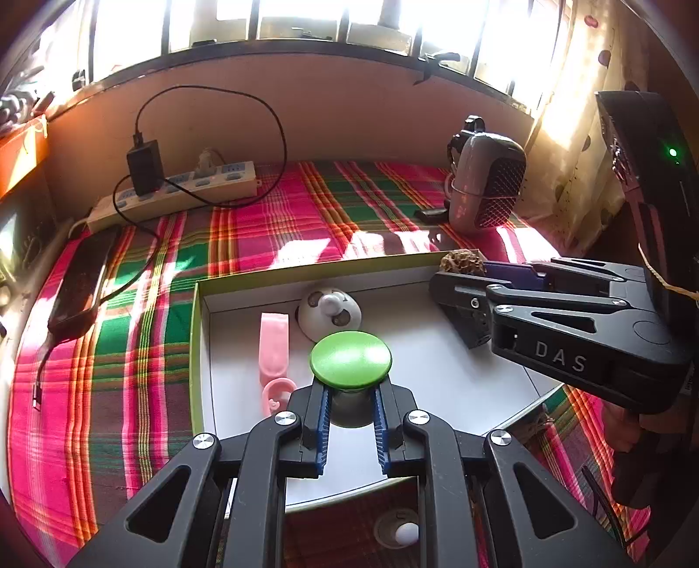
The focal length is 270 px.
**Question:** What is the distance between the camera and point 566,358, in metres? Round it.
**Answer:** 0.06 m

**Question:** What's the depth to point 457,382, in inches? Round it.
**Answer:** 7 in

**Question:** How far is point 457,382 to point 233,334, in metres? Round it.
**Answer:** 0.16 m

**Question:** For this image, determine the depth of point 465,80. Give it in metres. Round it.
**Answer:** 0.36 m

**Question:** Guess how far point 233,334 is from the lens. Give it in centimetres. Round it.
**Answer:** 18 cm

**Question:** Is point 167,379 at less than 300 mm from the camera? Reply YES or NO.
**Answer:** YES

